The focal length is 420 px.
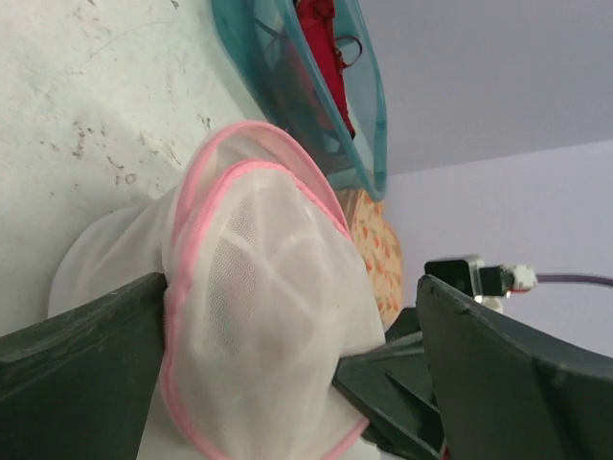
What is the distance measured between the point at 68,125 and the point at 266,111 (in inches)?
9.77

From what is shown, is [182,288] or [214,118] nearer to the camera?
[182,288]

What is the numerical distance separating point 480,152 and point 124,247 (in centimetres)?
88.5

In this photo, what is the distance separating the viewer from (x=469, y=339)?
0.10 metres

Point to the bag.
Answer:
(261, 288)

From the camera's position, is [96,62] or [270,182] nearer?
[270,182]

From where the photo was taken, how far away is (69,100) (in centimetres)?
23.0

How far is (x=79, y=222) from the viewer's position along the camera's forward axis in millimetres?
227

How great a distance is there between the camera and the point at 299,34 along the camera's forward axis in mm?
339

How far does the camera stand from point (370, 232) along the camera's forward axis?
706mm

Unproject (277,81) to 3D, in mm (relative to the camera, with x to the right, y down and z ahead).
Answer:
(-28, -144, 406)

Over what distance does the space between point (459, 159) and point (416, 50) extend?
321 millimetres

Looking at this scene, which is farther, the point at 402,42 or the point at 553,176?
the point at 553,176

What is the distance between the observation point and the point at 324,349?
0.18 meters

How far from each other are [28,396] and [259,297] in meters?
0.09

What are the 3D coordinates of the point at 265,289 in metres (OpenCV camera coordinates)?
(-0.016, 0.023, 0.159)

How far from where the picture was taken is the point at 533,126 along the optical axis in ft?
2.69

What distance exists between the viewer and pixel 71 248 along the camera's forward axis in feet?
0.71
